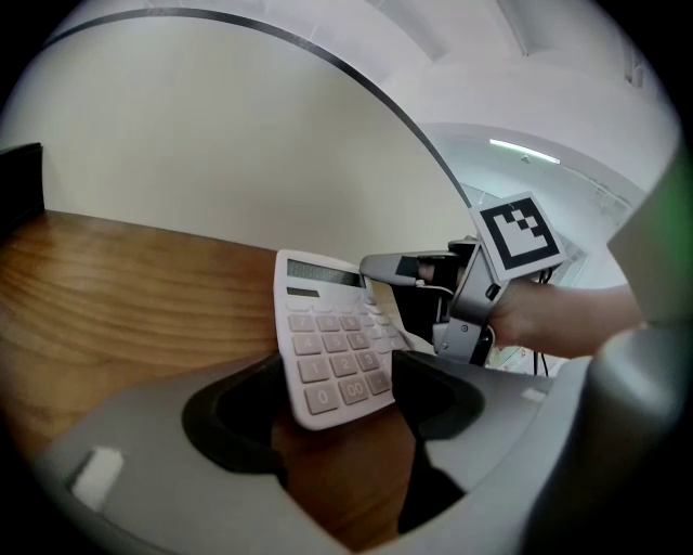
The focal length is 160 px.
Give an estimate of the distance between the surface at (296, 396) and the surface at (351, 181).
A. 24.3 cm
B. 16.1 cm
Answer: A. 24.3 cm
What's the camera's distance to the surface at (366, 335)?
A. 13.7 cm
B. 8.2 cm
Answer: A. 13.7 cm
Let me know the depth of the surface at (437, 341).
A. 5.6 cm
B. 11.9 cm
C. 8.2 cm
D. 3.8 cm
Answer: B. 11.9 cm
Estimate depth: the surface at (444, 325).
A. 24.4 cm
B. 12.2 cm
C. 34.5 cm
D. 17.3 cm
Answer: B. 12.2 cm
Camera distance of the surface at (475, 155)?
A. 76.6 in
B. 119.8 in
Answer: A. 76.6 in
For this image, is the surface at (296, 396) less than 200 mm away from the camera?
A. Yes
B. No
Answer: A. Yes
